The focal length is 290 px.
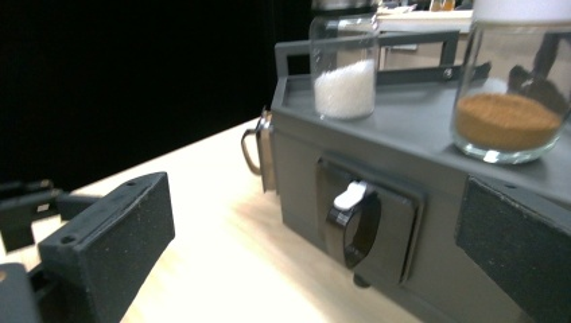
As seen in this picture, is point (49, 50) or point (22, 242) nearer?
point (22, 242)

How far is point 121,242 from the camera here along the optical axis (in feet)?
0.220

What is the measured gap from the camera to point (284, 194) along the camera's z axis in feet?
0.937

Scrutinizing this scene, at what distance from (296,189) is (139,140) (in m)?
0.562

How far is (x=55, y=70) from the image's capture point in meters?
0.553

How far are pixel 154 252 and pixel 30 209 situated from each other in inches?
7.56

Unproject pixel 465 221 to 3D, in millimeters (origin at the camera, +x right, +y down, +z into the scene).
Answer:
(55, 18, 88)

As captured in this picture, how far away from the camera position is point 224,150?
52.1cm

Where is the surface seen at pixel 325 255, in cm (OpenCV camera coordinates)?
(4.1, 9.3, 29.3)

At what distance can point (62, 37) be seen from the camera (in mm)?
550

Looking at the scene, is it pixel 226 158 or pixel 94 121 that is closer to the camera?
pixel 226 158

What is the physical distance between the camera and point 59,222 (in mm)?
354

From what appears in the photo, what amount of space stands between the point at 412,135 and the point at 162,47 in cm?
64.7

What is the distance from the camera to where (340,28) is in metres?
0.223

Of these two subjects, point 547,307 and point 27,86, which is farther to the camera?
point 27,86

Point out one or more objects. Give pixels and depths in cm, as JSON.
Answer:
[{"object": "brown jar", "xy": [508, 106], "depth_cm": 16.8}, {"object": "white jar", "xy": [344, 72], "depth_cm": 23.4}]

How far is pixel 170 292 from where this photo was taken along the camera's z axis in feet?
0.855

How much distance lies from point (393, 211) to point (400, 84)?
21.2 centimetres
